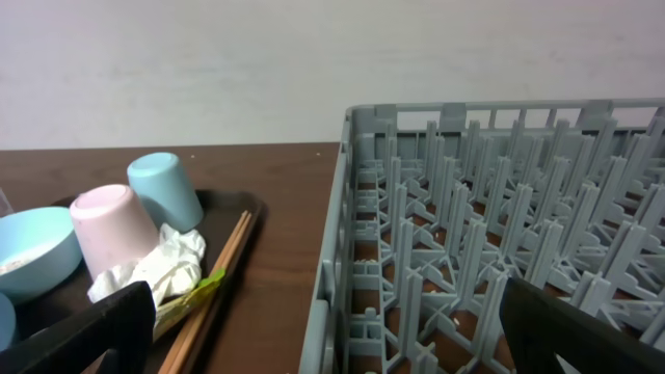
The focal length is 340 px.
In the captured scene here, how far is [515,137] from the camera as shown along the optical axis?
437mm

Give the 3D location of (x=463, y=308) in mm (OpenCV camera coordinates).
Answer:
(110, 100, 274)

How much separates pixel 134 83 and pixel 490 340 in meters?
0.647

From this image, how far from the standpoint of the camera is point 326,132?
612mm

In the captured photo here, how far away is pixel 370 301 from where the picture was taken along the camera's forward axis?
0.948ft

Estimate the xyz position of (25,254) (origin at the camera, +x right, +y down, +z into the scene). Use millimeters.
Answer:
(-343, 77, 376)

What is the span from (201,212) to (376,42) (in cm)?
36.6

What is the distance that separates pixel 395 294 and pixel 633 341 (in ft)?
0.767

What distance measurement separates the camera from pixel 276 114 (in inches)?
23.67

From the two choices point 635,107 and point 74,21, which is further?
point 74,21

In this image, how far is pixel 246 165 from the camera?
0.555 m

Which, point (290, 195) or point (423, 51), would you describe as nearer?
point (290, 195)

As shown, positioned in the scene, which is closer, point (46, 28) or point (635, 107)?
point (635, 107)

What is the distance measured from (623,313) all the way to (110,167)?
0.696m

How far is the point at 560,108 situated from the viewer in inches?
17.57

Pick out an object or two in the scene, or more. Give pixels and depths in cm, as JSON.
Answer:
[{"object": "rack wall", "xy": [363, 239], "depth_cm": 36.0}]

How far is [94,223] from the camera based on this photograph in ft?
0.987

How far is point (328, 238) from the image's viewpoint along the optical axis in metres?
0.226
